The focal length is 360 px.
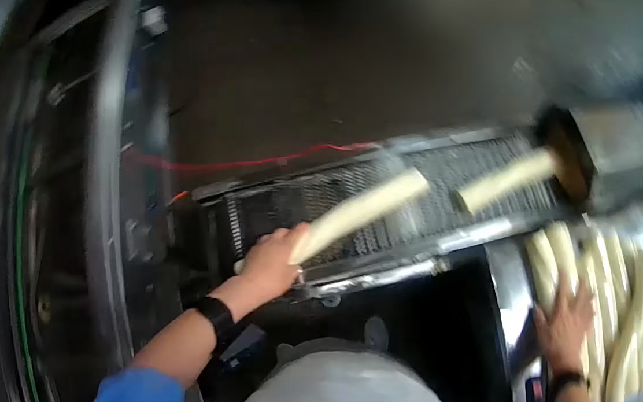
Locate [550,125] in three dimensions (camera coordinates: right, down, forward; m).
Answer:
(0.490, -0.173, 0.640)

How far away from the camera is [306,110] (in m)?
1.74

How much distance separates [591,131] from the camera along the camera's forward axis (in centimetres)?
53.2

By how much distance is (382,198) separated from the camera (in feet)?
2.07

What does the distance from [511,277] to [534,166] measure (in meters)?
0.24

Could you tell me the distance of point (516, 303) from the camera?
0.57 m

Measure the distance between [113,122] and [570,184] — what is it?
102.8 cm

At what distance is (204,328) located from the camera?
0.40 metres

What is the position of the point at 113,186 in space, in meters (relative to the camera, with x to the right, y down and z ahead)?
(-0.459, -0.038, 0.690)

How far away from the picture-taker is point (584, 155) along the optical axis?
56.6cm

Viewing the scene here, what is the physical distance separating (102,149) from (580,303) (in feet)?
3.46

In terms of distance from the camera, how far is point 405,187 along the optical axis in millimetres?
634

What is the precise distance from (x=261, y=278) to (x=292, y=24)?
6.556ft

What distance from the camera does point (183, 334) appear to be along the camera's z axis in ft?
1.22

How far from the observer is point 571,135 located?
59.4cm

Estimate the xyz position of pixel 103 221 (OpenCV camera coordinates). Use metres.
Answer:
(-0.469, 0.036, 0.661)
